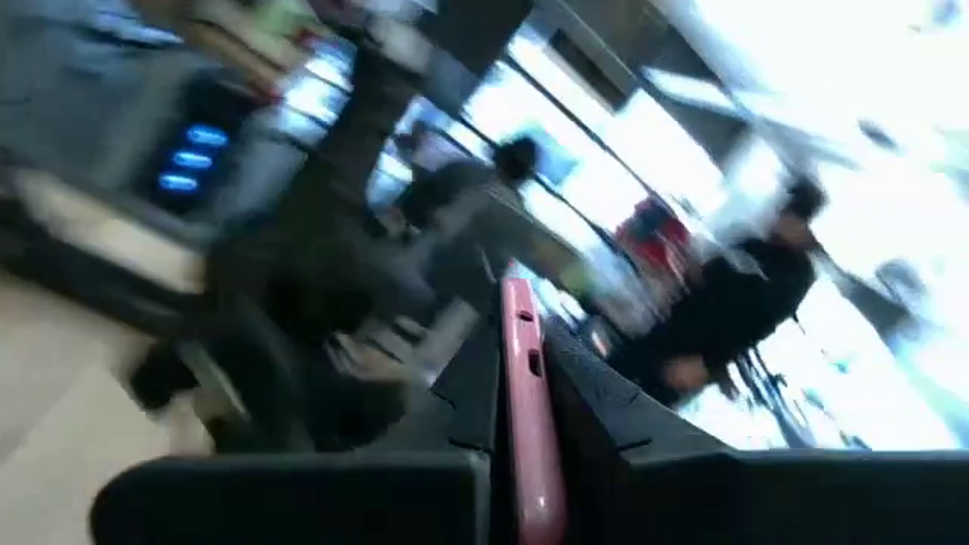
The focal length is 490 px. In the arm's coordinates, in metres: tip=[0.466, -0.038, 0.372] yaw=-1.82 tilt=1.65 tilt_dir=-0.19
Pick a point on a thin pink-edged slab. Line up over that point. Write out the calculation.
Thin pink-edged slab: at (526, 397)
Where the gripper would land: below the image
Error right in the image ≈ -0.006 m
Error up in the image ≈ -0.026 m, after correcting for the viewing angle (in raw pixels, the point is above the landing spot)
Image right, in the arm's axes = (cos(yaw), sin(yaw)) = (cos(-1.82), sin(-1.82)) = (-0.247, -0.969)
Image up, in the arm's axes = (-sin(yaw), cos(yaw)) = (0.969, -0.247)
Move = error right · image right + error up · image up = -0.006 · (-0.247, -0.969) + (-0.026) · (0.969, -0.247) = (-0.024, 0.012) m
Goal = tip + move = (0.466, -0.038) + (-0.024, 0.012) = (0.442, -0.026) m
Distance to move = √((-0.024)² + 0.012²) = 0.027 m
Lined up to begin with (within 0.02 m)? 0.027 ≥ 0.02, so no
